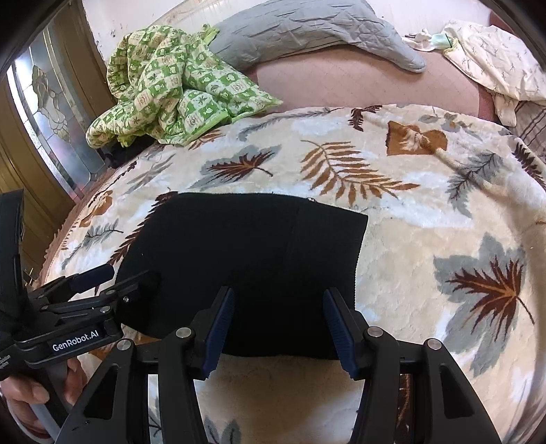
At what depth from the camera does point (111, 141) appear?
22.75 inches

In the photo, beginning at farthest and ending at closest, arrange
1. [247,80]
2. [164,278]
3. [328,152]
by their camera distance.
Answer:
[247,80]
[328,152]
[164,278]

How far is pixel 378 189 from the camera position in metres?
0.23

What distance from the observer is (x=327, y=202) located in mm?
240

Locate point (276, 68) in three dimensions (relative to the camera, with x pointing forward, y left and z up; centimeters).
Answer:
(47.2, -0.8, 42.0)

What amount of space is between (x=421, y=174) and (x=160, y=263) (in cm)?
32.2

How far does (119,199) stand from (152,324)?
39.5 cm

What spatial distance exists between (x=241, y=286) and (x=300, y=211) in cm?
6.9

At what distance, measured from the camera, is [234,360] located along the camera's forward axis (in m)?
0.14

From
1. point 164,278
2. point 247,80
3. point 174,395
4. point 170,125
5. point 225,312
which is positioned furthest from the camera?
point 170,125

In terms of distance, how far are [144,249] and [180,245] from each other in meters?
0.04

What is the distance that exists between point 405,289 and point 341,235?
0.08 metres

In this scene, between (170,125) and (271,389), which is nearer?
(271,389)

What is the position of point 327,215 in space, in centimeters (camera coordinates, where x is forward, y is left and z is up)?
(15.3, -4.0, 0.5)

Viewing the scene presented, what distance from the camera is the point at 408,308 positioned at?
0.14 meters

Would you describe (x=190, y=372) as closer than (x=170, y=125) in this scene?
Yes

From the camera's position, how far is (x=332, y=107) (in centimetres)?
44.0

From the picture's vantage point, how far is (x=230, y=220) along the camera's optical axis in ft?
0.56

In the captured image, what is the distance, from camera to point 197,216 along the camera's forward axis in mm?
185

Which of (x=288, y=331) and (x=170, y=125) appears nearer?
(x=288, y=331)

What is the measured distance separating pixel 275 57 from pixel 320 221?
21.06 inches

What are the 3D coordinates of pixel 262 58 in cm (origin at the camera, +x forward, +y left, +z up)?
(45.1, 3.2, 44.4)

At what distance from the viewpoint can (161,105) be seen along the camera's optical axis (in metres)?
0.46
